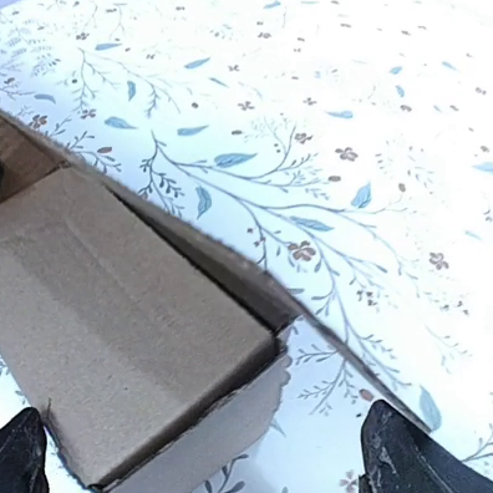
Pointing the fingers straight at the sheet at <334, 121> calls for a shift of 11 centimeters right and 2 centimeters up.
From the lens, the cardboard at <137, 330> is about 10 centimeters away.
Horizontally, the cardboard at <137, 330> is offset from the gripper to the left.
